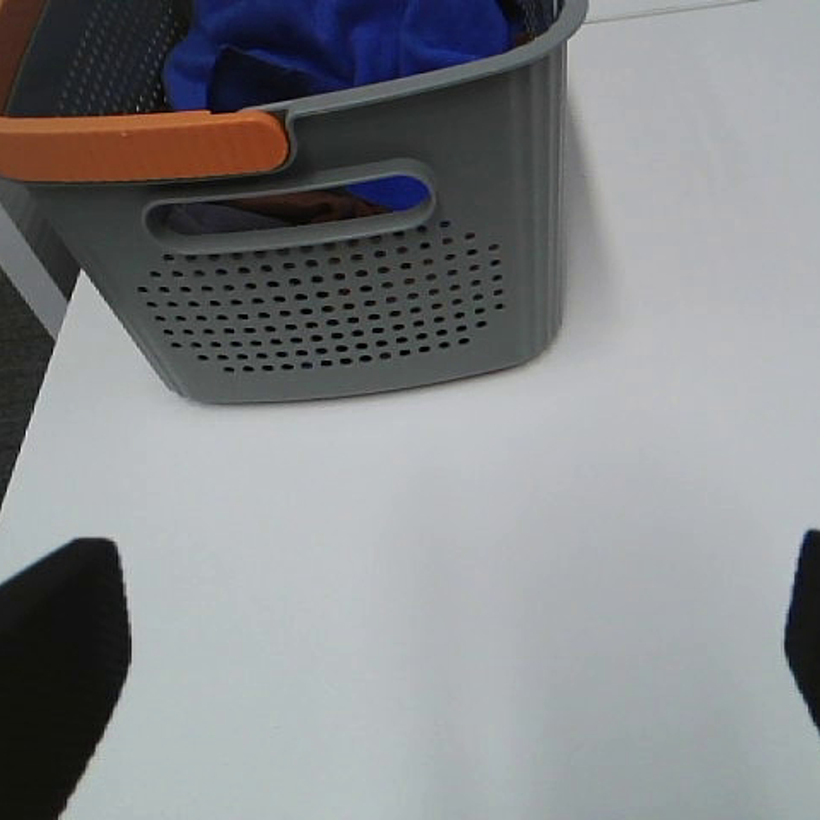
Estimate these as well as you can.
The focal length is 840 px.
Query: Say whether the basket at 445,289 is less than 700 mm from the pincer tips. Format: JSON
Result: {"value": true}
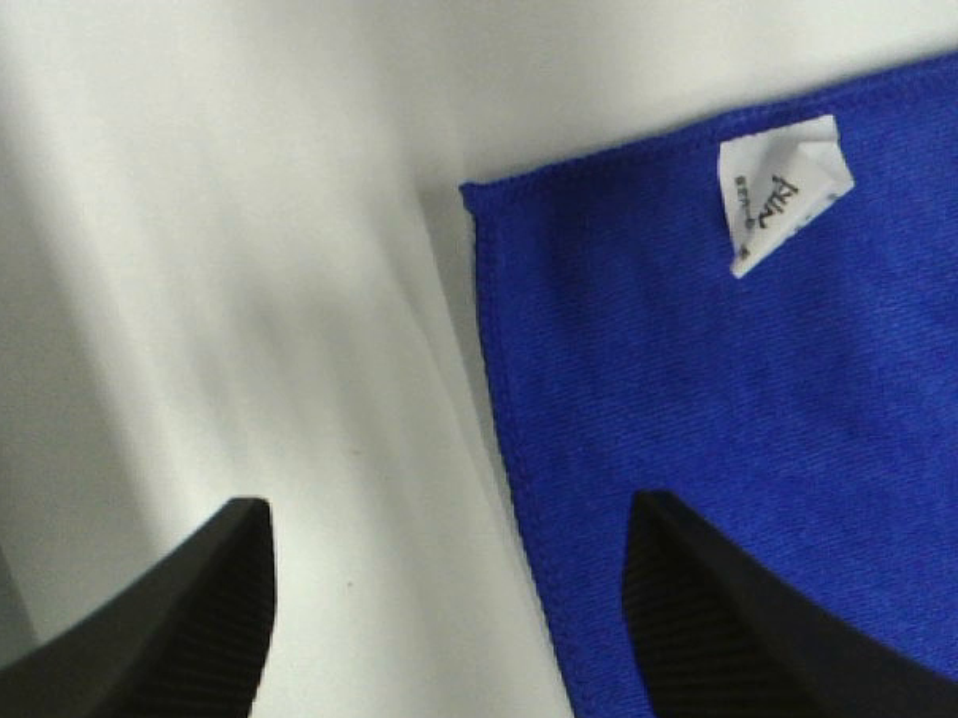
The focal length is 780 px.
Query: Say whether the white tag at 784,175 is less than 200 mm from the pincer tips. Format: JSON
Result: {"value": true}
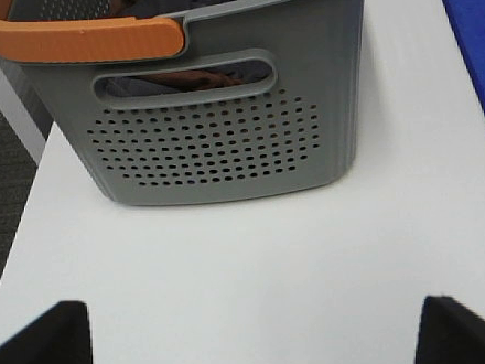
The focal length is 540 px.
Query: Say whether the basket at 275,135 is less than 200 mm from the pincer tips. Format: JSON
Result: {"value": false}
